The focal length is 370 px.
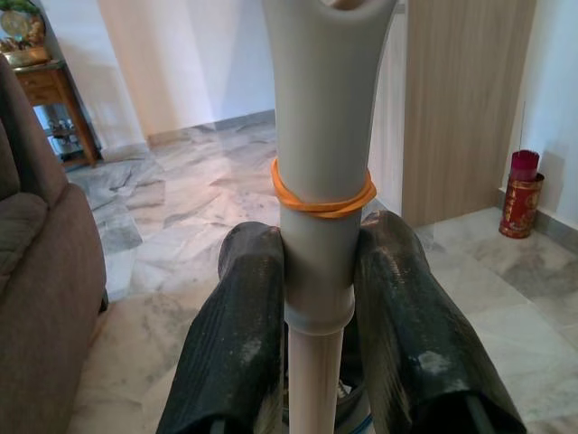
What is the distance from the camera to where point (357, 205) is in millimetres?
81

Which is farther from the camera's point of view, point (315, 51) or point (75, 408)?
point (75, 408)

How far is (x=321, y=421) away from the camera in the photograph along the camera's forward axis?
13.5 centimetres

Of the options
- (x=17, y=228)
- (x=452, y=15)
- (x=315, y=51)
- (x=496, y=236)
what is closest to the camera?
(x=315, y=51)

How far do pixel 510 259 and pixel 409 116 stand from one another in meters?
0.573

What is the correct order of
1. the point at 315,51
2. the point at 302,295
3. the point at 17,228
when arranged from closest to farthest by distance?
1. the point at 315,51
2. the point at 302,295
3. the point at 17,228

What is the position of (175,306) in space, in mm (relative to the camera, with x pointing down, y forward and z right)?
(300, 1214, -390)

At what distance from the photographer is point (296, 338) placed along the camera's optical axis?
0.110 metres

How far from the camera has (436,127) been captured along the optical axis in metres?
1.224

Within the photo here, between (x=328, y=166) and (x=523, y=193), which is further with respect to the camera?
(x=523, y=193)

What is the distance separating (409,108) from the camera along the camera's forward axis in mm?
1169

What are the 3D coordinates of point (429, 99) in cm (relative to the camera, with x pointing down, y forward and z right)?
(-36.9, 116.9, 43.5)

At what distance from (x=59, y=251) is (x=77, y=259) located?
0.234ft

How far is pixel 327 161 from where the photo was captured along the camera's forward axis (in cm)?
7.4

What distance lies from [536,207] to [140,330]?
4.560 ft

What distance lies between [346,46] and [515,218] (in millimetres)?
1403

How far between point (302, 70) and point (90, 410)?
112.3cm

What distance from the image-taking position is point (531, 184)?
1177 millimetres

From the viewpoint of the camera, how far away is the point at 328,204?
3.09 inches

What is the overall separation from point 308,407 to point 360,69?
113 millimetres

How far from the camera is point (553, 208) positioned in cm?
123.0

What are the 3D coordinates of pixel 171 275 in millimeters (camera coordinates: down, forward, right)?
(221, 1357, -452)
